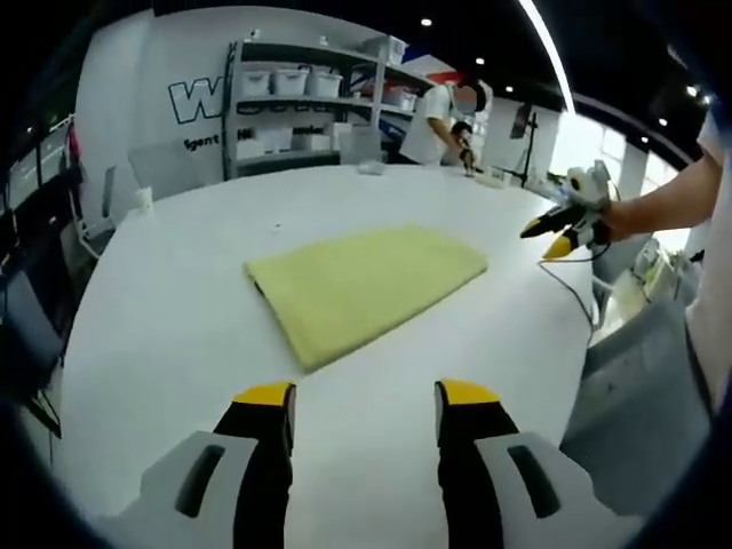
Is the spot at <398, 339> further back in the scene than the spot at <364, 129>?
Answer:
No.
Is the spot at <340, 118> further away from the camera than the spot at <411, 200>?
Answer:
Yes.
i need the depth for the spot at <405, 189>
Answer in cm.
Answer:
I'd estimate 84.7 cm.
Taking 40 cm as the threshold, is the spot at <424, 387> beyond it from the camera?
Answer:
No.
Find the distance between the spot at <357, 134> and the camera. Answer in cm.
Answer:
217.4 cm, roughly.
